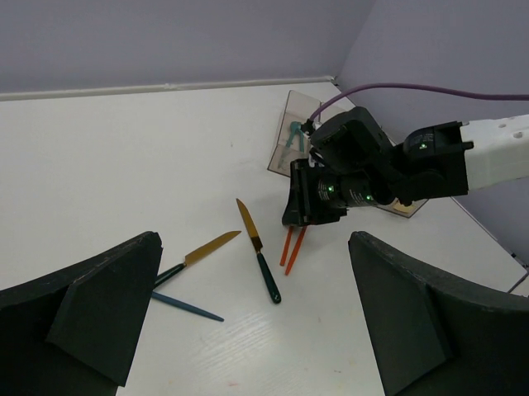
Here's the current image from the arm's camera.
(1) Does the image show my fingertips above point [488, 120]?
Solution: no
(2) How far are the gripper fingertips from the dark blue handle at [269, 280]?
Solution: around 13.1 inches
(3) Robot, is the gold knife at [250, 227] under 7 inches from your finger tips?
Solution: no
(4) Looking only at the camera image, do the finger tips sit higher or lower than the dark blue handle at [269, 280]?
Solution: higher
